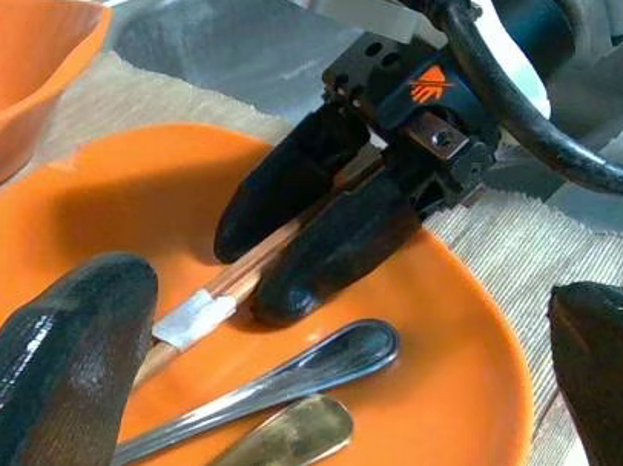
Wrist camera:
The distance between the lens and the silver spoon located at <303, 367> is 19 cm.
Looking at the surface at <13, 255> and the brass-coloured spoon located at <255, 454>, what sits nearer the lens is the brass-coloured spoon located at <255, 454>.
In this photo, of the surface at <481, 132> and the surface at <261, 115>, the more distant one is the surface at <261, 115>.
